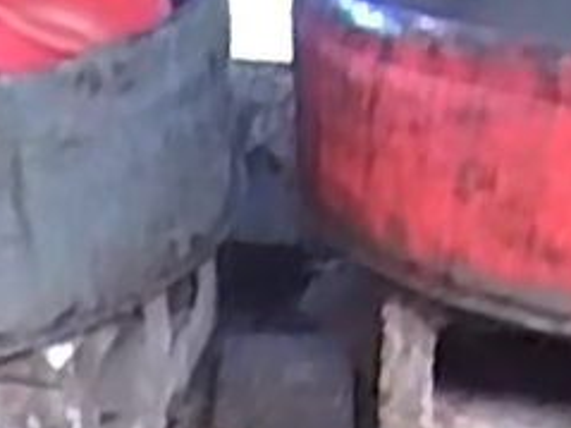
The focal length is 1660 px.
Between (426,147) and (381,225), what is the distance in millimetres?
85

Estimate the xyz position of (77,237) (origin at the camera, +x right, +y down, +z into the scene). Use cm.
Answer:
(-13.9, 1.6, 111.7)

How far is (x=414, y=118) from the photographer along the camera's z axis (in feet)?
3.615

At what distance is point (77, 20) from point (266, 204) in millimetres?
240

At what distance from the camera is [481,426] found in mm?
1259

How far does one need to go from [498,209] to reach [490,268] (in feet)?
0.156

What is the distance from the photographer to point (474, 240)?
1122mm

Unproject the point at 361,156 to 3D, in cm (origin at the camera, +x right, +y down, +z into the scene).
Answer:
(5.4, -4.0, 116.8)

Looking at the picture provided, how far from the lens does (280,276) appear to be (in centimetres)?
152.8

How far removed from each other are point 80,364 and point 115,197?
0.380ft

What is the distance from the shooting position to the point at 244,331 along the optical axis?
139.6 cm

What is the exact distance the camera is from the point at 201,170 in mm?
1196

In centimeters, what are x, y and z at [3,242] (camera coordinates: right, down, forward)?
(-18.3, 1.9, 108.0)

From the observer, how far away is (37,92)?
104.4 cm

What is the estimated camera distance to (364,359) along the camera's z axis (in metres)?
1.259

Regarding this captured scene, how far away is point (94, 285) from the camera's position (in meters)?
1.130

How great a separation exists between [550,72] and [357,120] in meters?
0.170
